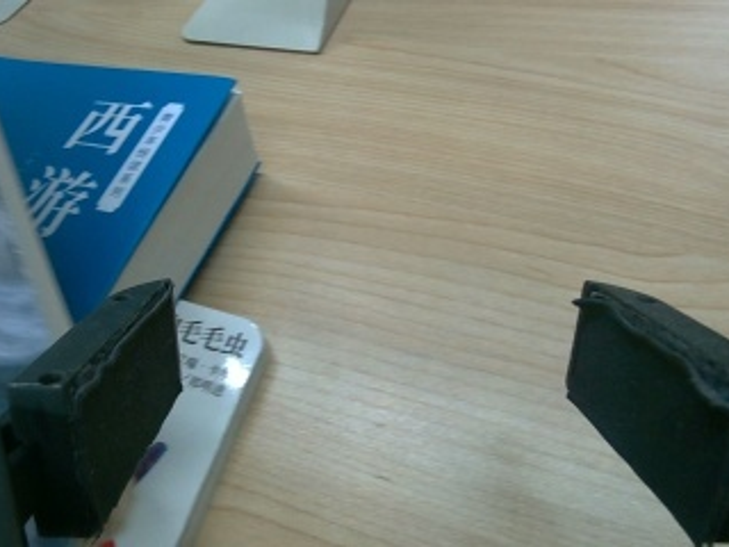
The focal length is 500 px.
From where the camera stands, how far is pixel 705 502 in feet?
0.228

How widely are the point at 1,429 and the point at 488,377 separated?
0.125 metres

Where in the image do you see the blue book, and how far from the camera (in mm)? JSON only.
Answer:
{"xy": [108, 149], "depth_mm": 153}

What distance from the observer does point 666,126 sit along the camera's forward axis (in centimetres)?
19.6

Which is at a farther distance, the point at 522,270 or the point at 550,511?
the point at 522,270

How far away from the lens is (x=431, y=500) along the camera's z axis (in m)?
0.136

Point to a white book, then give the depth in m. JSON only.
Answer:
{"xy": [201, 388], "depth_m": 0.146}

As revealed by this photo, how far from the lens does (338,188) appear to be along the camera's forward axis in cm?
19.5

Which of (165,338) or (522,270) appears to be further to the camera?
(522,270)

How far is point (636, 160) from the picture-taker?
7.43 inches

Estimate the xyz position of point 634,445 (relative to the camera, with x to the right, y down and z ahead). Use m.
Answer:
(0.044, 0.028, 0.083)

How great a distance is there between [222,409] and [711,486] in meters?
0.115

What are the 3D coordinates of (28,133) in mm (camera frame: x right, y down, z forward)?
(-117, -49, 163)

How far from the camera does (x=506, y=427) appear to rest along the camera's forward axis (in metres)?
0.144

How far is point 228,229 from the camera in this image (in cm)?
19.0

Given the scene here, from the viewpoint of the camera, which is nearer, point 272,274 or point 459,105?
point 272,274

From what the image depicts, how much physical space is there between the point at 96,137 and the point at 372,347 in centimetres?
11.4

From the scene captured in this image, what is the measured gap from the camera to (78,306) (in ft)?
0.401

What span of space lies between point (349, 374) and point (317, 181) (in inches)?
3.22
